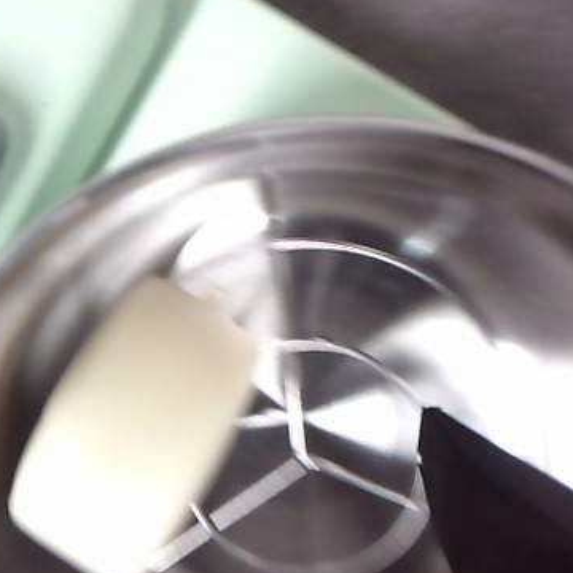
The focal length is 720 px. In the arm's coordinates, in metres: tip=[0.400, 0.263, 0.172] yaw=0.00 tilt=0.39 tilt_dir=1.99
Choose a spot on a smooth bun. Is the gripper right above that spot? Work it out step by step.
Smooth bun: pixel (129, 432)
Where the gripper would land: (209, 419)
Offset right in the picture ≈ -0.015 m
Offset up in the picture ≈ -0.002 m
Picture right, in the arm's axes = (cos(yaw), sin(yaw)) = (cos(0.00), sin(0.00)) = (1.000, 0.000)
Picture up, in the arm's axes = (-sin(yaw), cos(yaw)) = (0.000, 1.000)
Move = offset right * picture right + offset up * picture up = -0.015 * (1.000, 0.000) + (-0.002) * (0.000, 1.000) = (-0.015, -0.002) m
Target = tip + move = (0.400, 0.263) + (-0.015, -0.002) = (0.385, 0.261) m
Distance to move = sqrt((-0.015)^2 + (-0.002)^2) = 0.015 m
Lined up (within 0.02 m)? 0.015 < 0.02, so yes
